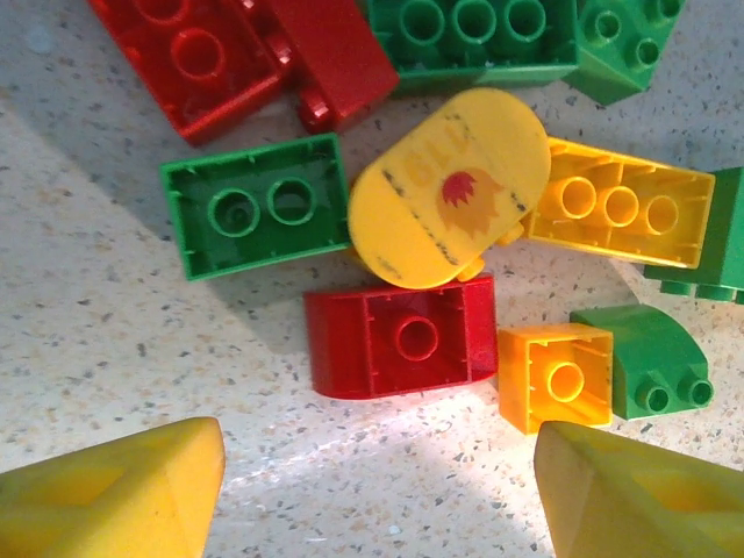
### Measured only along the gripper's pointing direction, how far away from the fingertips is the orange brick seen at (556, 374)? No need to be exact.
0.05 meters.

### Would a 0.11 meters advance of the TCP along its approach vector fall short of the upturned red brick seen at (401, 337)?
No.

### What's the left-right separation from the fingertips to the orange brick seen at (556, 374)? No need to be exact.
Right by 0.06 meters.

